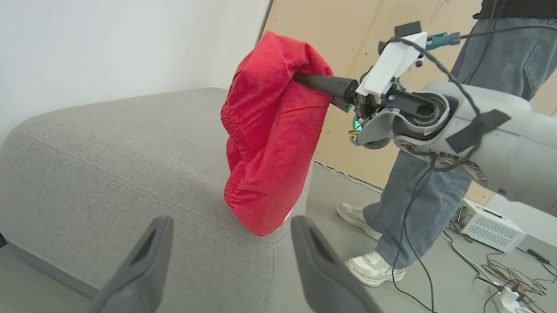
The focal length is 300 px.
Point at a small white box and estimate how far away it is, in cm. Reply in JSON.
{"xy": [490, 230], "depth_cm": 160.6}
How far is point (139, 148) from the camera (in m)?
0.500
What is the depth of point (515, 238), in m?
1.572
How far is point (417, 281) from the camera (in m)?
1.098
